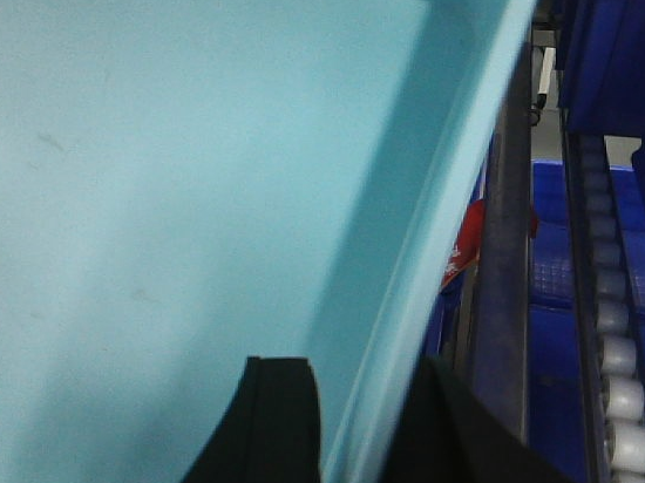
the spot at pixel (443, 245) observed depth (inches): 5.1
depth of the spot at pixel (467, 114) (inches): 5.6
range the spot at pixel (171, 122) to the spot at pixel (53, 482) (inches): 4.5
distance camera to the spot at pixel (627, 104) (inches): 21.5
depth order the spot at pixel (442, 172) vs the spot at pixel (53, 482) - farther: spot at pixel (53, 482)
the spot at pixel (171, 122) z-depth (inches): 7.5
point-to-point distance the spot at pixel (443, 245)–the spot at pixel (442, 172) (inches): 0.9
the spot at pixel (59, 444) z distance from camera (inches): 7.0
